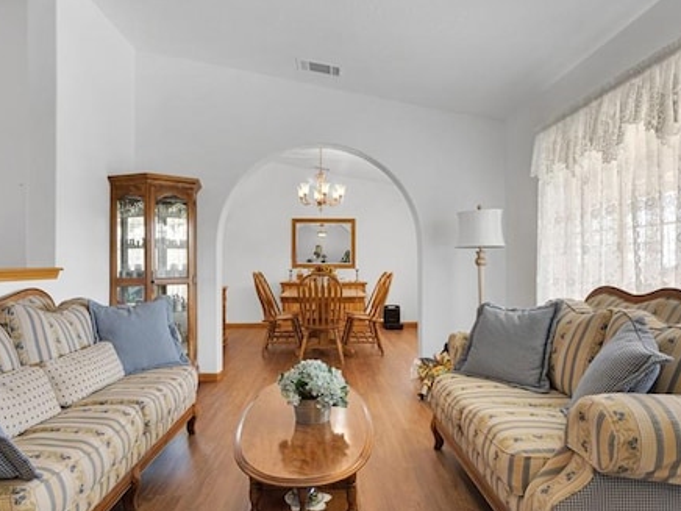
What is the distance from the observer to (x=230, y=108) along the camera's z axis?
14.6 ft

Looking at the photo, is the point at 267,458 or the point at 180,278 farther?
the point at 180,278

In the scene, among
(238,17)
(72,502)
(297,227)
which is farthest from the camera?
(297,227)

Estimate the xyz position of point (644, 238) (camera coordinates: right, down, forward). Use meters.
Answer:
(1.69, -0.09, 2.58)

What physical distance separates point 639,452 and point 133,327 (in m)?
2.62

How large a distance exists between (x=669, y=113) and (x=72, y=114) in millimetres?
3661

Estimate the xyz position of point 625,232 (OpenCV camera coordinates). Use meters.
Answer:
(1.69, -0.13, 2.75)

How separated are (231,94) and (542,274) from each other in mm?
3288

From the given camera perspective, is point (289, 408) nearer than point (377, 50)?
Yes

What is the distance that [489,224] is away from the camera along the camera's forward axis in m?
3.78

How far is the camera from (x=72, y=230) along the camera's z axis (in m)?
3.22

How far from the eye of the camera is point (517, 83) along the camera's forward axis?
3828 mm

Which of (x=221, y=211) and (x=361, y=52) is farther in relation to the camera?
(x=221, y=211)

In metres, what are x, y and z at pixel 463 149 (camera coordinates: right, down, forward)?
(1.21, -1.04, 4.59)

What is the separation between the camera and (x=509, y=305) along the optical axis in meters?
4.35

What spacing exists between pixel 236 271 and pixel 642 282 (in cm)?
645

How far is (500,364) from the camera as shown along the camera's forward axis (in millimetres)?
2485

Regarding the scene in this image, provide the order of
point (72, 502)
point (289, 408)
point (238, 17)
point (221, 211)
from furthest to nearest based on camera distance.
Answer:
1. point (221, 211)
2. point (238, 17)
3. point (289, 408)
4. point (72, 502)

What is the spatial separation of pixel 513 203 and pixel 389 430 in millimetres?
2511

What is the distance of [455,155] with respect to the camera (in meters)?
4.58

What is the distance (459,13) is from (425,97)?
55.4 inches

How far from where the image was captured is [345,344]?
5821 millimetres

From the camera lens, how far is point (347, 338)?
5.61m
